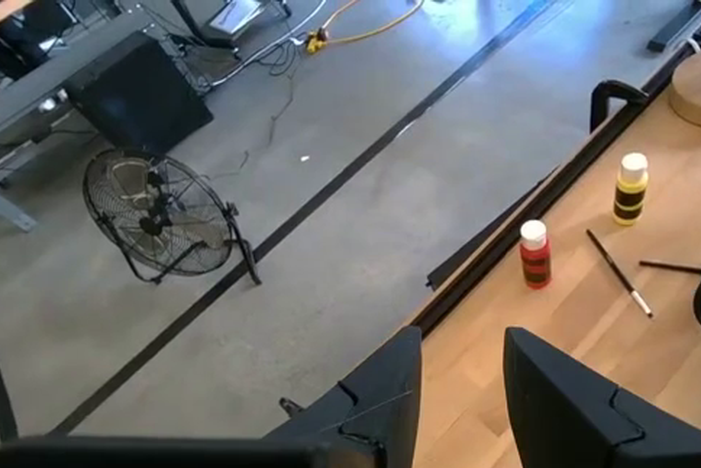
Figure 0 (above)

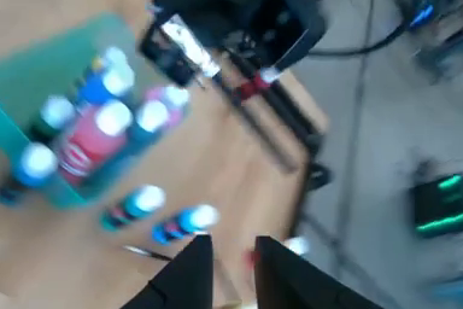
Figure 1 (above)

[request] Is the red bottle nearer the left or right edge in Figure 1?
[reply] Left
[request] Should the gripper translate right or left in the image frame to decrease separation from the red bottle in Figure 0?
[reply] Right
